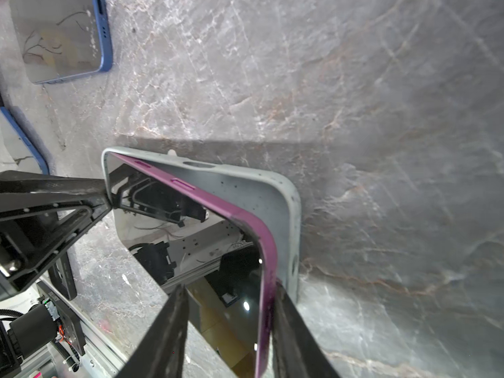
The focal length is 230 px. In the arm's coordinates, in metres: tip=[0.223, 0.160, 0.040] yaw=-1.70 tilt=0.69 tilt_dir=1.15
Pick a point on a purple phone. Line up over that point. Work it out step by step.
Purple phone: at (198, 241)
Spot straight below the gripper: (237, 283)
Offset right in the image ≈ -0.026 m
Offset up in the image ≈ 0.009 m
Image right, in the arm's axes = (cos(yaw), sin(yaw)) = (cos(-1.70), sin(-1.70)) = (-0.129, -0.992)
Image up, in the arm's axes = (-sin(yaw), cos(yaw)) = (0.992, -0.129)
Move = offset right × image right + offset up × image up = -0.026 × (-0.129, -0.992) + 0.009 × (0.992, -0.129) = (0.012, 0.025) m
New position = tip + move = (0.223, 0.160) + (0.012, 0.025) = (0.235, 0.185) m
Distance to move = √(0.012² + 0.025²) = 0.028 m
Lined up already (within 0.02 m)? 0.028 ≥ 0.02, so no
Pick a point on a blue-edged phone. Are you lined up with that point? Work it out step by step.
Blue-edged phone: at (58, 16)
Spot straight below the gripper: (237, 283)
Offset right in the image ≈ -0.167 m
Offset up in the image ≈ 0.128 m
Image right, in the arm's axes = (cos(yaw), sin(yaw)) = (cos(-1.70), sin(-1.70)) = (-0.129, -0.992)
Image up, in the arm's axes = (-sin(yaw), cos(yaw)) = (0.992, -0.129)
Move = offset right × image right + offset up × image up = -0.167 × (-0.129, -0.992) + 0.128 × (0.992, -0.129) = (0.149, 0.149) m
New position = tip + move = (0.223, 0.160) + (0.149, 0.149) = (0.372, 0.309) m
Distance to move = √(0.149² + 0.149²) = 0.211 m
Lined up (within 0.02 m)? 0.211 ≥ 0.02, so no
